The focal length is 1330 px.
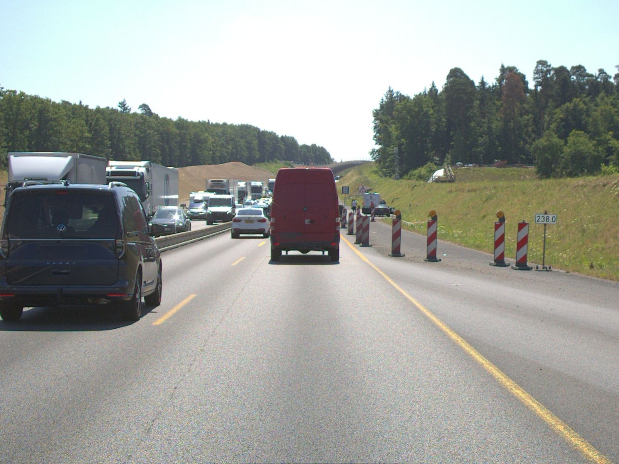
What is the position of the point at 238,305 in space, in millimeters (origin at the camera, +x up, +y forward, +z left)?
(-1108, 20143, 1085)

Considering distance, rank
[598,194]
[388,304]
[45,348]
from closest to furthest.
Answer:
[45,348]
[388,304]
[598,194]

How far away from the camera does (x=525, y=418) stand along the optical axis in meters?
9.66

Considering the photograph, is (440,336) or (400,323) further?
(400,323)

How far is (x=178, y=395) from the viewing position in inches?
422

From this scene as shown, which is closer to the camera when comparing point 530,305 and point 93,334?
point 93,334

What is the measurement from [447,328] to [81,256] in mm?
4633

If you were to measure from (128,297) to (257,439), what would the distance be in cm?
746

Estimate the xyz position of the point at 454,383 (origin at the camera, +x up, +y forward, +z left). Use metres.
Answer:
(-1.30, 11.47, -1.26)

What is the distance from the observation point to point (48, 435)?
8869mm

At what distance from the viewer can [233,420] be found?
952 cm

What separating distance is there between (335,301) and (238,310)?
224 centimetres

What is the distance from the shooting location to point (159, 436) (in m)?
8.78

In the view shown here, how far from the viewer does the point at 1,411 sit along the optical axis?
994cm

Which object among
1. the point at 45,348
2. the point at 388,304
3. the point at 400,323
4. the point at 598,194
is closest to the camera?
the point at 45,348

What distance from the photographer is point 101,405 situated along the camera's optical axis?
10205 mm

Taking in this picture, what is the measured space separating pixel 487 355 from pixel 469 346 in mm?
794

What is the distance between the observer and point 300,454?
26.8 feet

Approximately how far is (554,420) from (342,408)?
1585 mm

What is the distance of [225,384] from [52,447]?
3.09 m

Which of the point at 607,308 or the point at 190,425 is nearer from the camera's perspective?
the point at 190,425

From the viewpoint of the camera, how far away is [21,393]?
422 inches

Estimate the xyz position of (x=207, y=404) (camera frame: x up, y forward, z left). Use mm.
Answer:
(-1324, 10230, 782)
